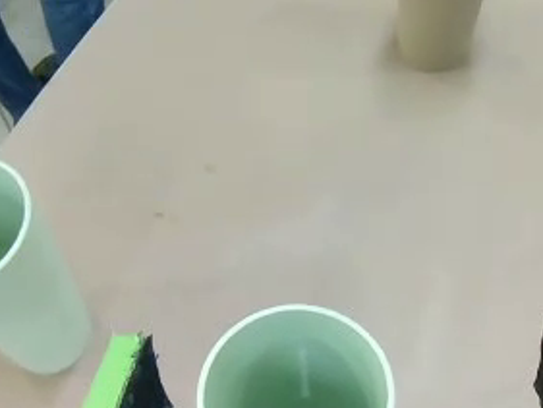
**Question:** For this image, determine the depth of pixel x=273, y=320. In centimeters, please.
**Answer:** 33.2 centimeters.

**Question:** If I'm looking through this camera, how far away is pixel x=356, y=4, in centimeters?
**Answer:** 66.6 centimeters.

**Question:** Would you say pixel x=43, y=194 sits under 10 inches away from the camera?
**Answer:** Nope.

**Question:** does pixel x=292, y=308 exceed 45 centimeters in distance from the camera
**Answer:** Nope.

